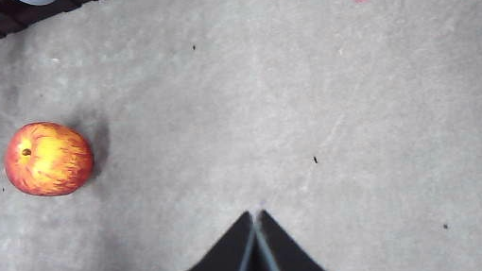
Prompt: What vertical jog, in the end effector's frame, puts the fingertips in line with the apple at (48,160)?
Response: 8.8 centimetres down

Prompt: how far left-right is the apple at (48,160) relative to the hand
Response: 19.0 centimetres left

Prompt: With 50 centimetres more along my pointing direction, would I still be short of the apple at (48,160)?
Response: no

